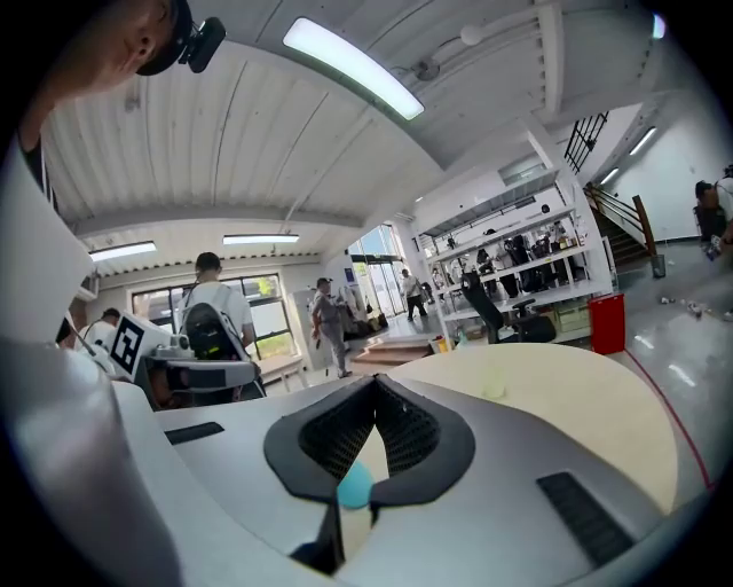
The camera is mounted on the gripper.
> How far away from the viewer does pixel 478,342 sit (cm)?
202.9 cm.
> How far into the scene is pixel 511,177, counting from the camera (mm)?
5219 mm.
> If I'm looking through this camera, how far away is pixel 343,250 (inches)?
164.5 in.
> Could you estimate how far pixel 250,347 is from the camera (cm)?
333.2 cm.
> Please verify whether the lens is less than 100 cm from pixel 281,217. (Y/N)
N.
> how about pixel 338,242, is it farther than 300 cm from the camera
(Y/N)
Y.
